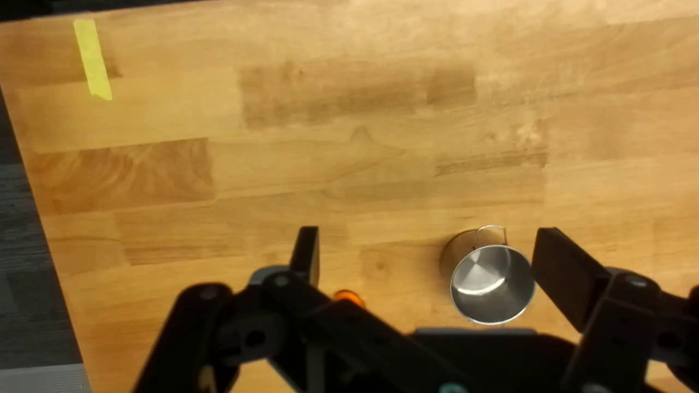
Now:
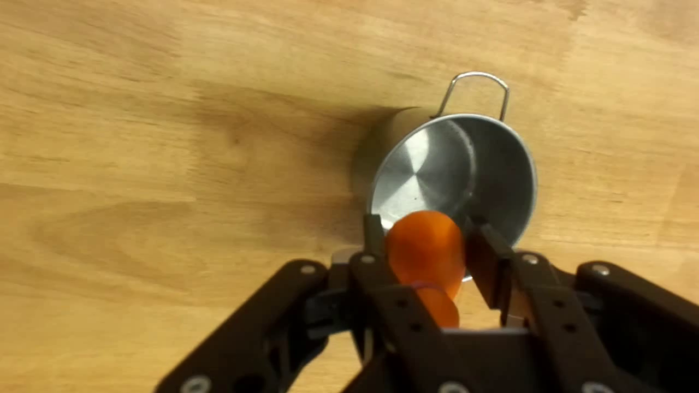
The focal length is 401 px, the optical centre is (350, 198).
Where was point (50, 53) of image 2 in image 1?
hidden
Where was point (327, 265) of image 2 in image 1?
[440, 318]
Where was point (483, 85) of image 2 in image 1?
[501, 211]
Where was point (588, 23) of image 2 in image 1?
[552, 166]
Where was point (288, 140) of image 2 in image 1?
[405, 261]
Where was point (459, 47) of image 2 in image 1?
[481, 197]
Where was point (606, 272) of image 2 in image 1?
on the gripper
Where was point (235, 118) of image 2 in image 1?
[378, 257]
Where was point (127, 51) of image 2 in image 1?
[328, 241]
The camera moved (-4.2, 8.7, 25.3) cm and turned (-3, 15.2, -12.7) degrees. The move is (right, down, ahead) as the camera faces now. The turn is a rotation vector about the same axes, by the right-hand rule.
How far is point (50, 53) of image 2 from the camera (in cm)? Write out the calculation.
Match in image 1: hidden, so can't triangulate
Depth ~ 21.6 cm
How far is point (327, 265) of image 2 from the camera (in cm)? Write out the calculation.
Match in image 1: (440, 318)
Lens distortion: small
With the camera's turn undone = (440, 318) rotated by (3, -15.2, 12.7) degrees = (307, 299)
Shift in y = 299 - 265 = 34 px
Pixels from centre = 299 - 198 = 101 px
Depth = (focal length * move down - pixels from centre * move ahead) / shift = (401 * 8.7 - 101 * 25.3) / 34 = (3488.7 - 2555.3) / 34 = 933.4 / 34 = 27.5 cm
